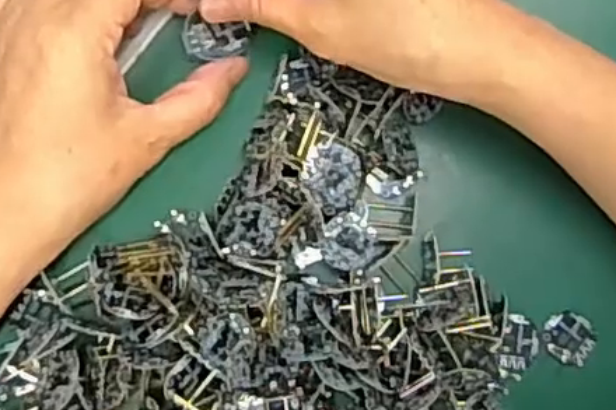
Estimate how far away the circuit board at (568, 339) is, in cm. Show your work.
Edges: (540, 338), (597, 339)
True size ≈ 2.6 cm
Apparent size = sqrt((597 - 540)^2 + (339 - 338)^2) = 57 px
Focal length ≈ 820 px
Distance = focal length * true size / apparent size = 820 * 2.6 / 57 = 37.4 cm
